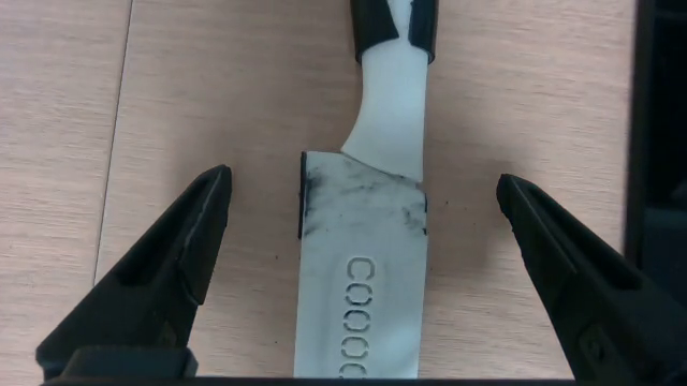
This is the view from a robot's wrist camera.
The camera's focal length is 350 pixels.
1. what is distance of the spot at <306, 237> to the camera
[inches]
approximately 4.7 inches
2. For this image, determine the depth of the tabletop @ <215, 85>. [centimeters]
approximately 14.1 centimeters
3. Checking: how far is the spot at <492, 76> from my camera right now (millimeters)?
approximately 147 millimeters
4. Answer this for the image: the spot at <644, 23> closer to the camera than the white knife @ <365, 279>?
no
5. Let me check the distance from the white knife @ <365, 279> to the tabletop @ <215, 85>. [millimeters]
approximately 96 millimeters
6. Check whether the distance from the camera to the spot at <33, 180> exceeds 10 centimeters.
yes
